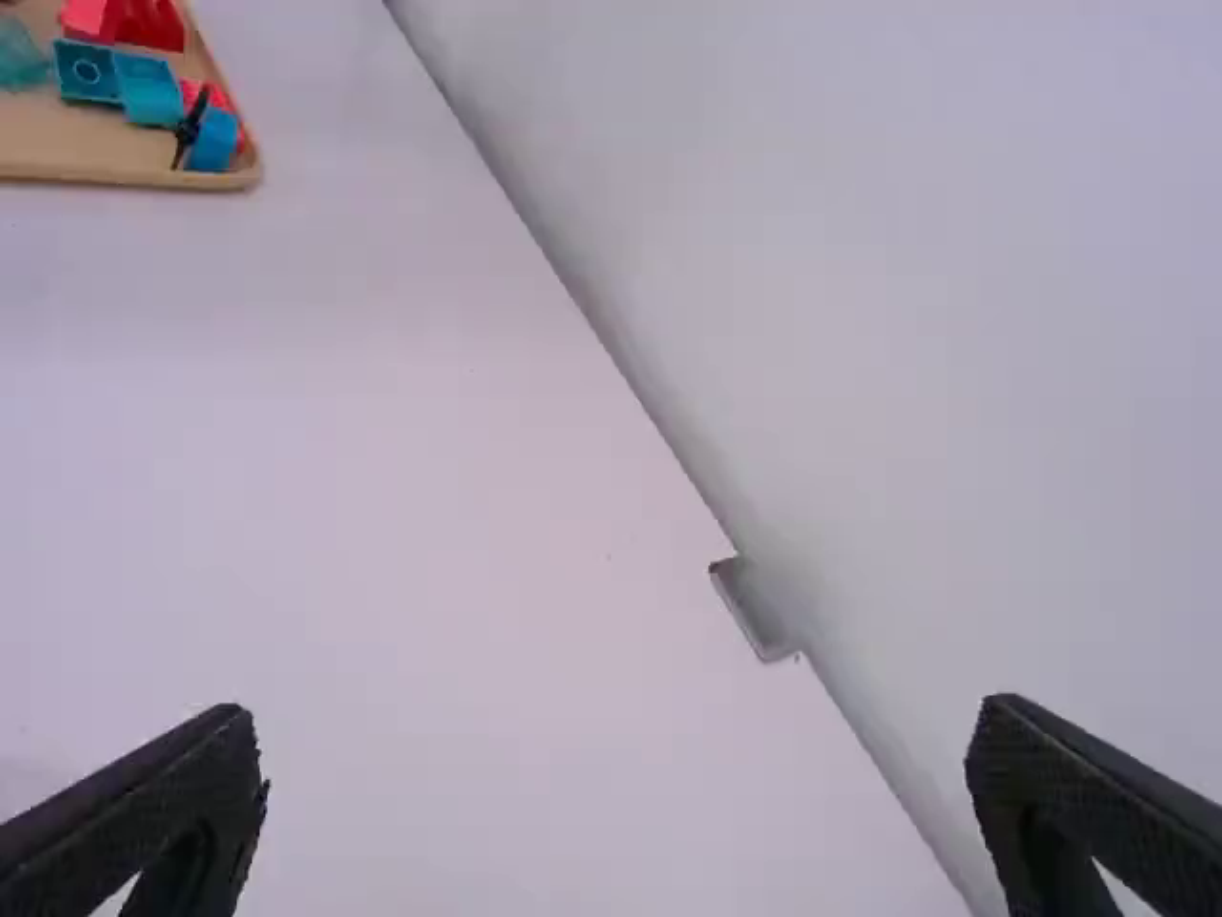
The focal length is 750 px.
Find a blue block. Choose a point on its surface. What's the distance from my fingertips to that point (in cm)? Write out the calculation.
Where the fingertips would meet: at (618, 742), depth ≈ 9.5 cm
Blue block: at (149, 94), depth ≈ 46.4 cm
Ahead = object depth - fingertip depth = 46.4 - 9.5 = 36.9 cm
Right of the fingertips ≈ -29.1 cm
Down from the fingertips ≈ -26.8 cm
Distance = √(ahead² + right² + down²) = √(36.9² + (-29.1)² + (-26.8)²) = 54.1 cm
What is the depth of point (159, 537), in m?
0.32
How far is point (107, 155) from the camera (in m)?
0.44
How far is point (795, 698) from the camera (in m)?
0.40
